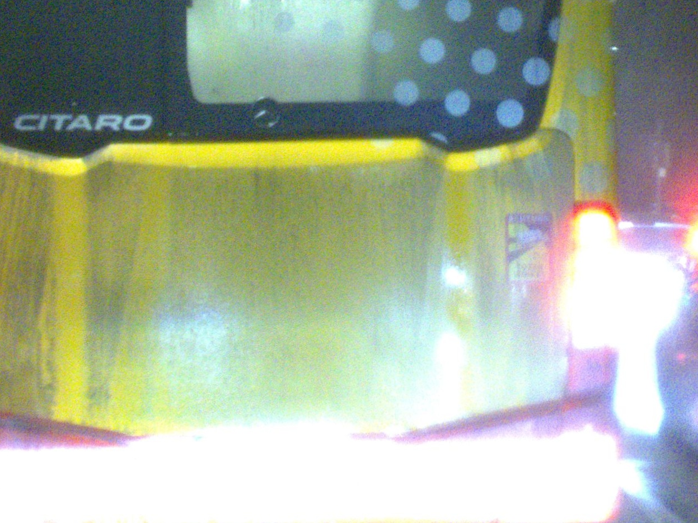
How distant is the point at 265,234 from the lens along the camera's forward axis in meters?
6.51

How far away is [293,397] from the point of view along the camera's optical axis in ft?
21.4

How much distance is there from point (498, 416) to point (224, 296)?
1021mm

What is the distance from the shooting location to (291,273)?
6.53m

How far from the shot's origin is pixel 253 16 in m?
6.52

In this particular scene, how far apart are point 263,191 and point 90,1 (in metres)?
0.87

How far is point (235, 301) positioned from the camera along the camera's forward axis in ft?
21.5

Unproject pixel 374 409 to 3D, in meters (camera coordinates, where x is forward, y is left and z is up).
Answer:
(6.54, -0.09, -0.50)

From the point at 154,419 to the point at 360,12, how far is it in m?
1.54

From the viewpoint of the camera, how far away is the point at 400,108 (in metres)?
6.55

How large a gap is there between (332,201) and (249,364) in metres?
0.62

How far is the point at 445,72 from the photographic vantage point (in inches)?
258

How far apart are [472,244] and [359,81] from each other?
0.67 m

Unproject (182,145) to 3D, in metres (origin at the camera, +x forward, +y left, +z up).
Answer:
(6.51, 0.57, 0.39)

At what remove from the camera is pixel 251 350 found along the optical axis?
6.53 metres

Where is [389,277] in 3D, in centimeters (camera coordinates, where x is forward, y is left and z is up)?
(652, -14, -5)

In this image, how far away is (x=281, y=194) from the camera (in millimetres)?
6510

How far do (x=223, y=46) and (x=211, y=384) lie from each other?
1.14m
